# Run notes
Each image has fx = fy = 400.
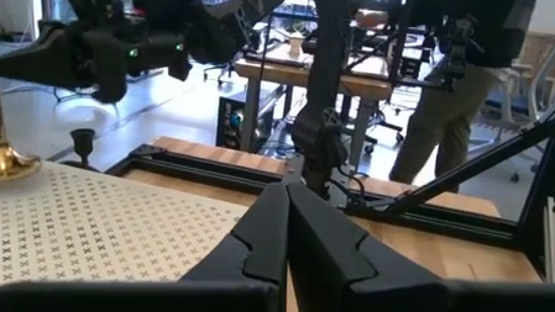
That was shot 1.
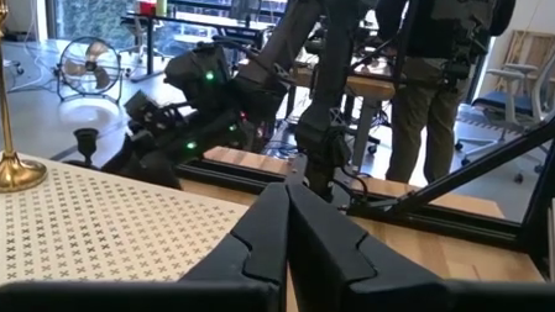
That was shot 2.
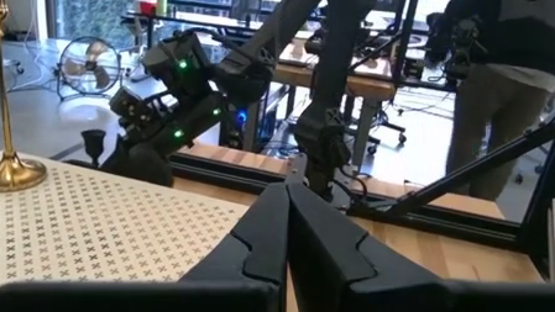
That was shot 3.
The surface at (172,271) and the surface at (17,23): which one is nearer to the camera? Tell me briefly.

That's the surface at (172,271).

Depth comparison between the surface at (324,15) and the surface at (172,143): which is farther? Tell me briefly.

The surface at (324,15), it's more distant.

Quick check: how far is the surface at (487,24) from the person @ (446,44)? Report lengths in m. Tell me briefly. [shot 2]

Best guess: 0.19m.

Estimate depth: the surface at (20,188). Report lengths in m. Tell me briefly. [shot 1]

That's 0.41m.

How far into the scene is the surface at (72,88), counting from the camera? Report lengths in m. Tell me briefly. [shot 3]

Close to 4.13m.

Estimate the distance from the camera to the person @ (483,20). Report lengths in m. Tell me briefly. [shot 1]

I'd estimate 1.86m.

